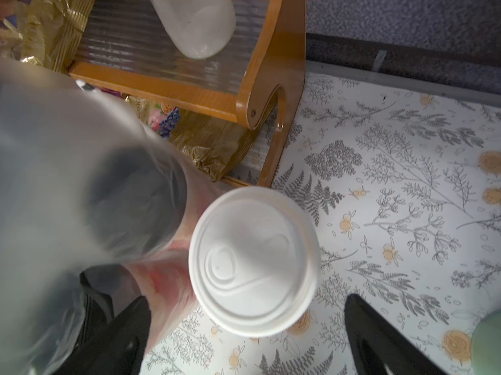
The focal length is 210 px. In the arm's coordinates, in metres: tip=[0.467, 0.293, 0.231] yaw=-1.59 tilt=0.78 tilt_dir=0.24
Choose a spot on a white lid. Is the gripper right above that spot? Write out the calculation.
White lid: at (254, 260)
Where the gripper would land: (260, 293)
Gap right in the image: about -0.003 m
Gap up in the image: about 0.017 m
Image right, in the arm's axes = (cos(yaw), sin(yaw)) = (cos(-1.59), sin(-1.59)) = (-0.019, -1.000)
Image up, in the arm's axes = (-sin(yaw), cos(yaw)) = (1.000, -0.019)
Move = gap right * image right + gap up * image up = -0.003 * (-0.019, -1.000) + 0.017 * (1.000, -0.019) = (0.017, 0.003) m
Goal = tip + move = (0.467, 0.293) + (0.017, 0.003) = (0.484, 0.296) m
Length of the move = sqrt(0.017^2 + 0.003^2) = 0.017 m
Lined up (within 0.02 m)? 0.017 < 0.02, so yes
